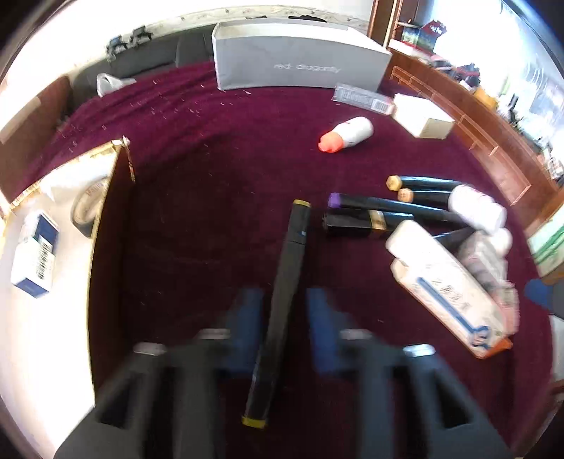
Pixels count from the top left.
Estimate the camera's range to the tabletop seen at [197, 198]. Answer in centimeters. I'd say 16.4 cm.
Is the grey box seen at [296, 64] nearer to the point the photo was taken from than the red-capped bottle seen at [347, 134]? no
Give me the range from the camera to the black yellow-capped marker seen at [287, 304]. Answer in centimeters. It's about 11.6 cm away.
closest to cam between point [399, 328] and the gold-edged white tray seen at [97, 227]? Closer: the gold-edged white tray seen at [97, 227]
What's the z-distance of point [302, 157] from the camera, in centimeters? The camera is 19.9 cm from point [302, 157].
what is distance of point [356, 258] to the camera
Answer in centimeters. I'd estimate 14.7 cm.
